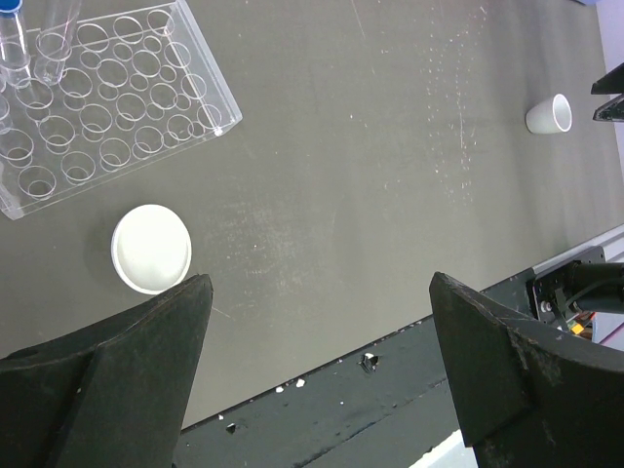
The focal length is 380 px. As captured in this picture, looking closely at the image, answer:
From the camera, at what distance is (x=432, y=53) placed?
38.7 cm

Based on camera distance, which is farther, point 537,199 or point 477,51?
point 537,199

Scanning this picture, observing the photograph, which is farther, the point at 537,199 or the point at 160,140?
the point at 537,199

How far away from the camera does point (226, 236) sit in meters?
0.26

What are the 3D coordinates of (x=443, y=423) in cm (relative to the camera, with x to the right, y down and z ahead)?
(11.8, 17.8, 35.5)

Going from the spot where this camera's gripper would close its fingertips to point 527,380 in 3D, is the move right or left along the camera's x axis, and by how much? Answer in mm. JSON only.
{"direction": "right", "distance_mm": 43}

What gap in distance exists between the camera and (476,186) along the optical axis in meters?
0.41

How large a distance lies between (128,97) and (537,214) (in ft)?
1.54

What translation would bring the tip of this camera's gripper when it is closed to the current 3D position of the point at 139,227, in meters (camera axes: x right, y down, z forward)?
(-0.102, -0.023, 0.067)

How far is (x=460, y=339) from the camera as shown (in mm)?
116

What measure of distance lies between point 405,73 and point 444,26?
0.09 meters

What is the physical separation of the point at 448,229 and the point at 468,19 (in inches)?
9.58

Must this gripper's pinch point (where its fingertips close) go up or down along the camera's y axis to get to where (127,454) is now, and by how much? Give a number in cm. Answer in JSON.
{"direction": "down", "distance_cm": 3.2}

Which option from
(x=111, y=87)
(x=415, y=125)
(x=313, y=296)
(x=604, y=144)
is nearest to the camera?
(x=111, y=87)

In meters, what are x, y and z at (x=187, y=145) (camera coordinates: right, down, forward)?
(-0.085, -0.058, 0.249)

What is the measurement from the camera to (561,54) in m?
0.54

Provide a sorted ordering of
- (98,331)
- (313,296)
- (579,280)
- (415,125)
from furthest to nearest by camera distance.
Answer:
(579,280) → (415,125) → (313,296) → (98,331)

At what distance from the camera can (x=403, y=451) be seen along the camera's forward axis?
326 mm

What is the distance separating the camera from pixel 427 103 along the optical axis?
37.8 cm

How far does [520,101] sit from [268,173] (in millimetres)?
368

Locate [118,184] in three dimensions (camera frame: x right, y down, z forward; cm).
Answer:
(-11.9, -3.0, 22.6)

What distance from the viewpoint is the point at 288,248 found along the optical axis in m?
0.28

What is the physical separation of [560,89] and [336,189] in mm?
425

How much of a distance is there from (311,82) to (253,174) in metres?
0.10

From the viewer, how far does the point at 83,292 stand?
8.41 inches

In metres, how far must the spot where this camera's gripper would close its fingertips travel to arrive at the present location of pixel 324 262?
0.15

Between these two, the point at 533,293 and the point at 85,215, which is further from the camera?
the point at 533,293
